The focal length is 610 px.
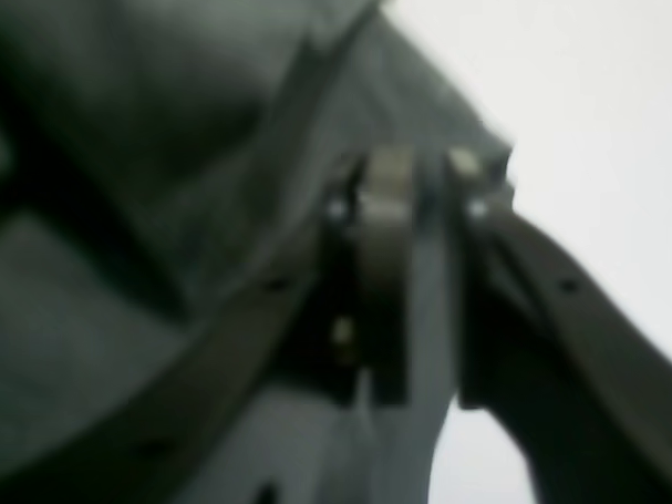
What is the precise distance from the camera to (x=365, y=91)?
19.9 centimetres

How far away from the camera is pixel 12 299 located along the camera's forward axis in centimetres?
15.9

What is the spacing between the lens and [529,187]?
0.833 feet

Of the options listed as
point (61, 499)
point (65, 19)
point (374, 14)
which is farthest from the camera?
point (374, 14)

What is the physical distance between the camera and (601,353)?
0.066 meters

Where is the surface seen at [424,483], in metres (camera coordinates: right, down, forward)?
(0.032, 0.081, 0.211)

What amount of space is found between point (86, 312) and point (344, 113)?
95 millimetres

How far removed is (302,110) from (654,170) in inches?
8.10

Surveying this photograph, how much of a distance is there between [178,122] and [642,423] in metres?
0.124

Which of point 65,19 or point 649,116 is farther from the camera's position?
point 649,116

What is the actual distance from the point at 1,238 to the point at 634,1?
0.311 metres

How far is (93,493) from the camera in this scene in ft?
0.178

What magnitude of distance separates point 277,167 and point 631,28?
23.1 centimetres

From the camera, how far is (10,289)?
0.159m

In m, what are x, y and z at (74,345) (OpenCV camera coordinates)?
(-0.065, 0.023, 0.164)

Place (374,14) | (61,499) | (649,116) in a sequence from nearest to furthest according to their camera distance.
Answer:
(61,499) → (374,14) → (649,116)

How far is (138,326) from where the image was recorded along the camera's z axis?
0.170m

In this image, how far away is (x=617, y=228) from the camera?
0.276 meters

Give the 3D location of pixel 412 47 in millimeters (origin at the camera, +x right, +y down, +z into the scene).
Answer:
(27, -71, 207)

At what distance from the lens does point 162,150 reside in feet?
0.501

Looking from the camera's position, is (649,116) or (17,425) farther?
(649,116)

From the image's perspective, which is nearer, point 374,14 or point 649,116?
point 374,14

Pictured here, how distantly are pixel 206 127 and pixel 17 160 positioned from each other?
0.044 m
